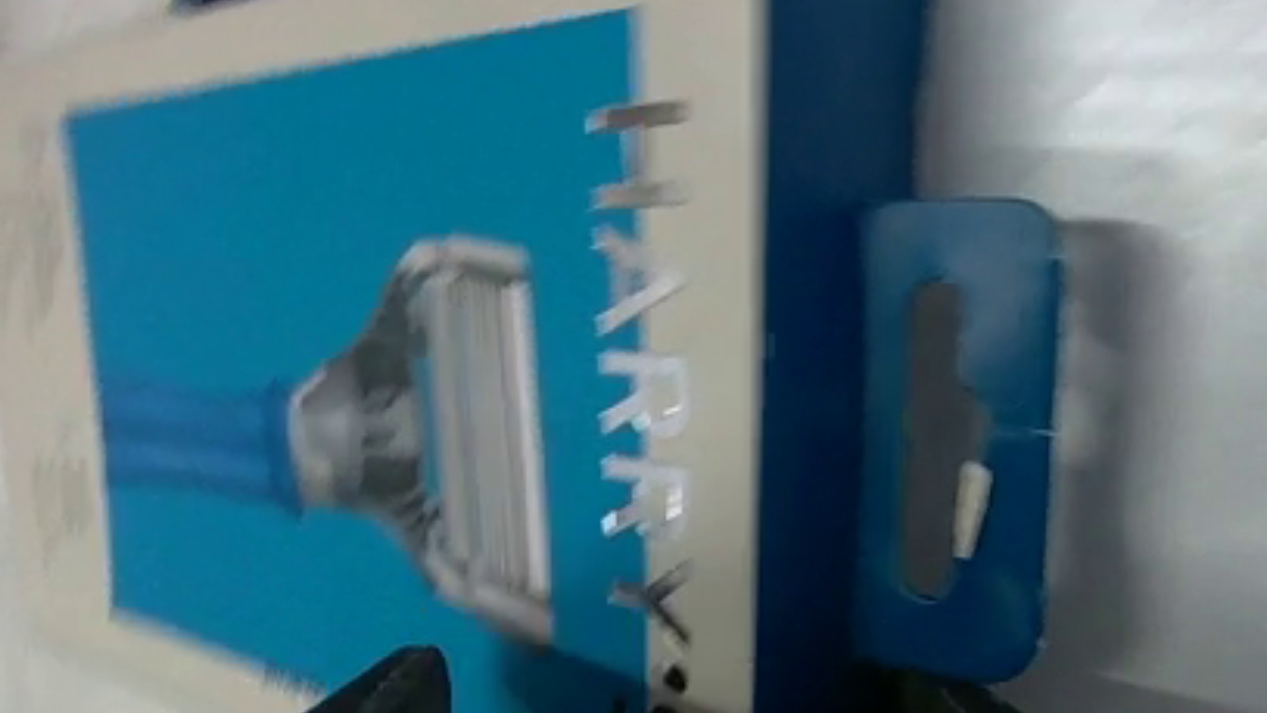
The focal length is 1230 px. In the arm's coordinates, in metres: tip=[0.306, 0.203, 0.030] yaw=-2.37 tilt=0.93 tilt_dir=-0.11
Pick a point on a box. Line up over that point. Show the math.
Box: pixel (431, 288)
Where the gripper would land: (645, 657)
Offset right in the picture ≈ -0.025 m
Offset up in the picture ≈ 0.044 m
Picture right, in the arm's axes = (cos(yaw), sin(yaw)) = (cos(-2.37), sin(-2.37)) = (-0.717, -0.697)
Picture up, in the arm's axes = (-sin(yaw), cos(yaw)) = (0.697, -0.717)
Move = offset right × picture right + offset up × picture up = -0.025 × (-0.717, -0.697) + 0.044 × (0.697, -0.717) = (0.049, -0.014) m
Target = tip + move = (0.306, 0.203) + (0.049, -0.014) = (0.355, 0.189) m
Distance to move = √(0.049² + (-0.014)²) = 0.051 m
Lined up already (within 0.02 m)? 0.051 ≥ 0.02, so no
